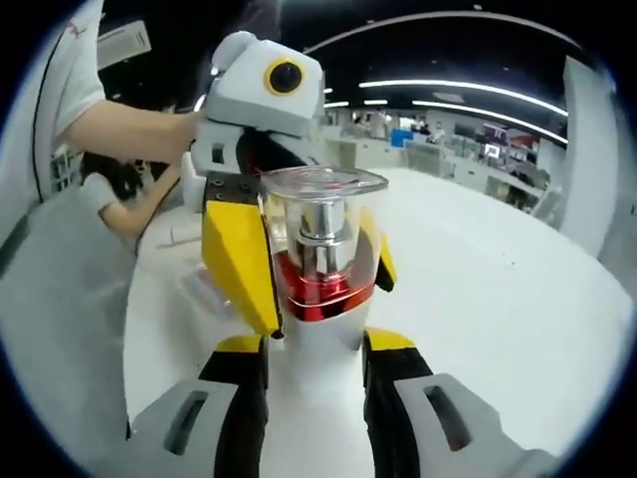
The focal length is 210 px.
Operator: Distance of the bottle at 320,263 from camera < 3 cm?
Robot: no
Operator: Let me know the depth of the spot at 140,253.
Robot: About 33.0 cm.
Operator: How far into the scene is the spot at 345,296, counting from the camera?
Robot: The spot at 345,296 sits about 7.3 cm away.
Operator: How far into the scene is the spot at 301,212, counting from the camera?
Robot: The camera is 6.1 cm from the spot at 301,212.
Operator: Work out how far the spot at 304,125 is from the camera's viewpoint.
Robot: The depth is 14.3 cm.
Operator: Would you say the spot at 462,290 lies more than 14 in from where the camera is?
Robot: no
